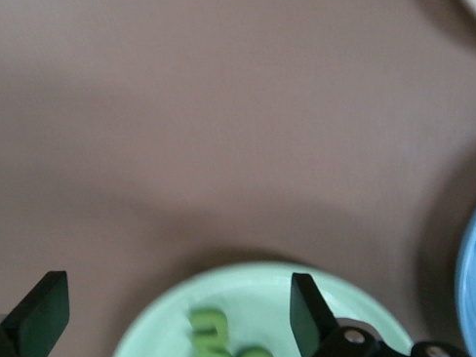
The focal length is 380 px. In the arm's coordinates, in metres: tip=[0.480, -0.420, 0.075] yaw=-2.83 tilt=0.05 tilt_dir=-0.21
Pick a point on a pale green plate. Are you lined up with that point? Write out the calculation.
Pale green plate: pixel (151, 343)
Where the gripper would land: (192, 238)
Gap right in the picture: about -0.026 m
Gap up in the picture: about -0.065 m
Picture right, in the arm's axes = (cos(yaw), sin(yaw)) = (cos(-2.83), sin(-2.83)) = (-0.952, -0.307)
Picture up, in the arm's axes = (-sin(yaw), cos(yaw)) = (0.307, -0.952)
Move = gap right * picture right + gap up * picture up = -0.026 * (-0.952, -0.307) + (-0.065) * (0.307, -0.952) = (0.005, 0.070) m
New position = tip + move = (0.480, -0.420) + (0.005, 0.070) = (0.485, -0.350) m
Length of the move = sqrt(0.005^2 + 0.070^2) = 0.070 m
Lined up (within 0.02 m)? 0.070 >= 0.02, so no
